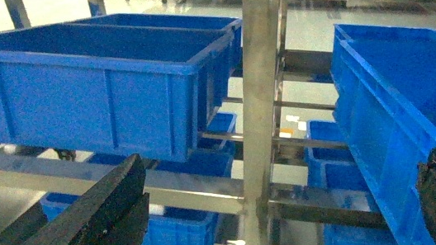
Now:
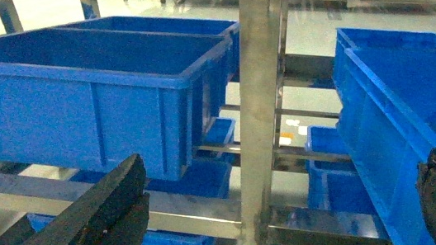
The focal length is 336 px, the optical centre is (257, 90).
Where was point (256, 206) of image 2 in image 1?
[257, 183]
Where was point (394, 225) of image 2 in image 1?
[383, 198]
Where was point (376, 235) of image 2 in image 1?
[368, 208]
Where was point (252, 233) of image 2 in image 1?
[253, 209]
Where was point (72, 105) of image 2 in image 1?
[86, 91]
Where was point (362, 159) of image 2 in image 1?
[356, 143]
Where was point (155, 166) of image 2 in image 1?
[164, 148]
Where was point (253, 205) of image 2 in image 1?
[255, 182]
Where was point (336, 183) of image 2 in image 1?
[334, 174]
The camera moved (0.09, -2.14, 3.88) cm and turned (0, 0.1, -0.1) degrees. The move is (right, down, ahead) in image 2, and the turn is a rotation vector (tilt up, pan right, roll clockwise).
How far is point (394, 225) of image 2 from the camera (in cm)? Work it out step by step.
Same point in image 1: (383, 198)
Lens distortion: small
With the camera's turn undone = (383, 198) rotated by (0, -0.1, 0.1) degrees = (382, 198)
Parallax in y = 198 − 225 = -27 px
Pixels from centre = 198 − 90 = 108 px
Depth = (focal length × move down − pixels from centre × move ahead) ÷ parallax = (336 × (-2.14) − 108 × 3.88) ÷ (-27) = (-719.04 − 419.04) ÷ (-27) = -1138.08 ÷ (-27) = 42.2 cm
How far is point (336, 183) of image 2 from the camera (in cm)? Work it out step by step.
Same point in image 1: (334, 174)
Lens distortion: small
With the camera's turn undone = (334, 174) rotated by (0, -0.1, 0.1) degrees = (333, 174)
Parallax in y = 174 − 183 = -9 px, too small to triangulate
Estimated depth ≈ 98.1 cm
